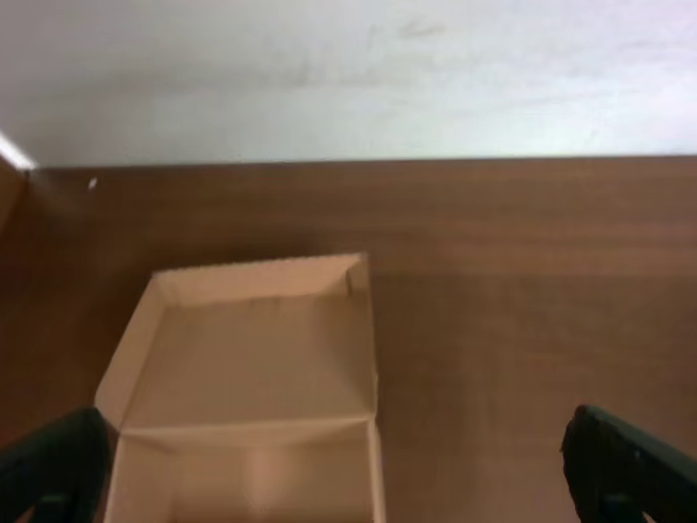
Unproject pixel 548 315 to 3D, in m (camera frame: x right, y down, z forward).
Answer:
(0.191, 0.052, 0.453)

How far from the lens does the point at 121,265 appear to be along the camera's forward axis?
0.538 meters

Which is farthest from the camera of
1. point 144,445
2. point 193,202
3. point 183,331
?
point 193,202

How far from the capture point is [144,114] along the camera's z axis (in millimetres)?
526

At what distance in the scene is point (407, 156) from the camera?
1.829 feet

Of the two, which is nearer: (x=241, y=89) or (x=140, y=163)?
(x=241, y=89)

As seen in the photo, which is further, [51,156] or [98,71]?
[51,156]

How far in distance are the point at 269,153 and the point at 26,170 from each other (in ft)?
1.130

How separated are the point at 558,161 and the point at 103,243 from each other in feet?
1.754

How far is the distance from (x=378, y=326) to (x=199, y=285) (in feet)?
0.577

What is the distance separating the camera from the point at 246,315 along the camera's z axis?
441 mm

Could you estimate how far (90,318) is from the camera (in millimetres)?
511

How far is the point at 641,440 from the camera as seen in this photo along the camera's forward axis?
0.248ft

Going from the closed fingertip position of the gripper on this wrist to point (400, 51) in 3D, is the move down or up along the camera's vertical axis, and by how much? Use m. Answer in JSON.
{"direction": "up", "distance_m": 0.225}

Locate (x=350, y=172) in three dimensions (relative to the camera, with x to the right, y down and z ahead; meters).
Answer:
(0.002, -0.105, 0.558)

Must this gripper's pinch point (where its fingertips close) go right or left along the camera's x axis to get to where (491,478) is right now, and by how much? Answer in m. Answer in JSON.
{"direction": "right", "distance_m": 0.122}

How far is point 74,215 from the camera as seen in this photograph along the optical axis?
581mm

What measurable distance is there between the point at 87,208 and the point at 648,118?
645 millimetres

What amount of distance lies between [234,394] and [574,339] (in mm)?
310

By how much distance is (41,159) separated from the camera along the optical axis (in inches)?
24.08

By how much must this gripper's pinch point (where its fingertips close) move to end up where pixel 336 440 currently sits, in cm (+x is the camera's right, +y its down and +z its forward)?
(-0.9, 12.2, 31.3)

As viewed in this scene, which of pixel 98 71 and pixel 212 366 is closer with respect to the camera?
pixel 212 366

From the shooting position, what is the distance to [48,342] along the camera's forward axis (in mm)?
505

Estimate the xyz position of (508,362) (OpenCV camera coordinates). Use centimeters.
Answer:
(14.8, 9.4, 43.7)

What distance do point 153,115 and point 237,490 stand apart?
402mm

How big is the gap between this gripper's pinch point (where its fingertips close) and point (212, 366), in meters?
0.330

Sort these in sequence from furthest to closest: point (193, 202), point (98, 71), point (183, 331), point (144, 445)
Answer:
point (193, 202)
point (98, 71)
point (183, 331)
point (144, 445)
